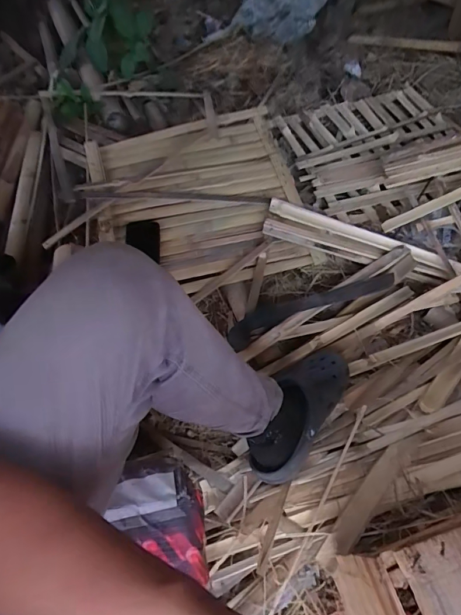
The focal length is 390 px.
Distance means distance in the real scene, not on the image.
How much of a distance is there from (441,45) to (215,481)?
1.69 m

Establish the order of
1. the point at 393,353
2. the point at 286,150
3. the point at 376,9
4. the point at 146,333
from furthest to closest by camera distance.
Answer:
1. the point at 376,9
2. the point at 286,150
3. the point at 393,353
4. the point at 146,333

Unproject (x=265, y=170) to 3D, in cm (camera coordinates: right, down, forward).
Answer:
(9.3, -36.1, 104.6)

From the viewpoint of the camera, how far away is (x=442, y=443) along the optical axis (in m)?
0.68

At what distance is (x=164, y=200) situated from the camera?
967mm

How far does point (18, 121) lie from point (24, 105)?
0.411 ft

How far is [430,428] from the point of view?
0.68 metres

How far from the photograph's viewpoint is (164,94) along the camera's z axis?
1.23m

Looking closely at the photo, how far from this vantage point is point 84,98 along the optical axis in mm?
1153

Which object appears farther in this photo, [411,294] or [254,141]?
[254,141]

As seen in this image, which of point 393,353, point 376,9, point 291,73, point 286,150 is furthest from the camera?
point 376,9

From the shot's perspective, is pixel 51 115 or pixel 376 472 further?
pixel 51 115

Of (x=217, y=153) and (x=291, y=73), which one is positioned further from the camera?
(x=291, y=73)

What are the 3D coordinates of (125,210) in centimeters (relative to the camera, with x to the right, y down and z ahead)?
(-25.4, -23.4, 95.3)

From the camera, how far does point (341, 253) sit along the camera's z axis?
95.2 centimetres

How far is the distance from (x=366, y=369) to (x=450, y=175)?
58.4 cm

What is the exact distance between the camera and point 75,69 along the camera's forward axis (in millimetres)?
1153

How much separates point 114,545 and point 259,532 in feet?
1.52

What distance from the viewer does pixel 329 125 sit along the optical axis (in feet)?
4.17

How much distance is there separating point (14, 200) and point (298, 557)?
0.97 meters

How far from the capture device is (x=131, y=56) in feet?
4.04

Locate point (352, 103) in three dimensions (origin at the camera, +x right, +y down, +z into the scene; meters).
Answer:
(0.408, -0.682, 1.328)

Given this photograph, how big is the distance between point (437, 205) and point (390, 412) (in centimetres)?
53.2
